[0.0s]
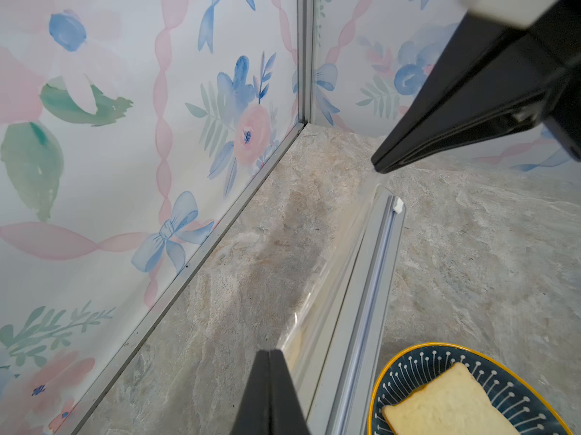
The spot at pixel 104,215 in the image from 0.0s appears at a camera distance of 288 millimetres.
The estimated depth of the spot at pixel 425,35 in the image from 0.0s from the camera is 513 millimetres.
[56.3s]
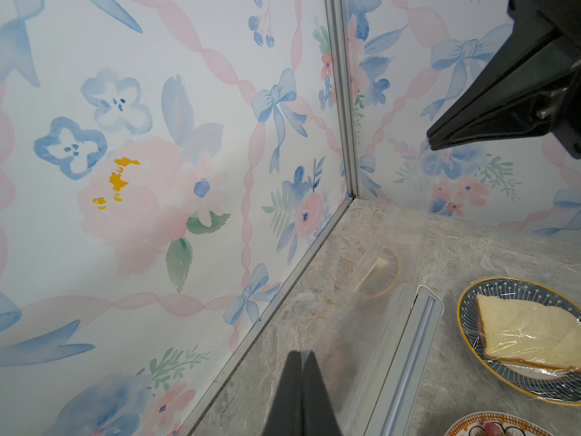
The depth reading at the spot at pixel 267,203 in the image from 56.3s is 567 millimetres.
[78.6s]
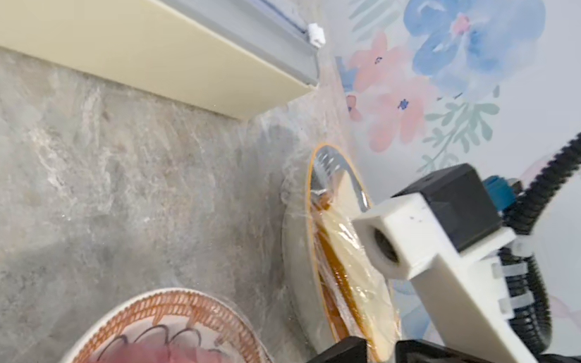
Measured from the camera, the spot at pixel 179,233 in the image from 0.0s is 415 millimetres away.
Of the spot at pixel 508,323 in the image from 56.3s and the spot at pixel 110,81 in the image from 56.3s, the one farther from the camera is the spot at pixel 508,323 in the image from 56.3s.
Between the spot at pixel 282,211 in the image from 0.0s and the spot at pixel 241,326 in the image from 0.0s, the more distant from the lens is the spot at pixel 282,211 in the image from 0.0s.
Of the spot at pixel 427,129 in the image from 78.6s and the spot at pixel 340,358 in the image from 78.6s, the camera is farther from the spot at pixel 427,129 in the image from 78.6s.
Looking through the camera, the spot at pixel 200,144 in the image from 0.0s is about 402 millimetres away.
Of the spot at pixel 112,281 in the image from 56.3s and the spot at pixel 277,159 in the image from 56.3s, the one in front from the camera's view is the spot at pixel 112,281 in the image from 56.3s.
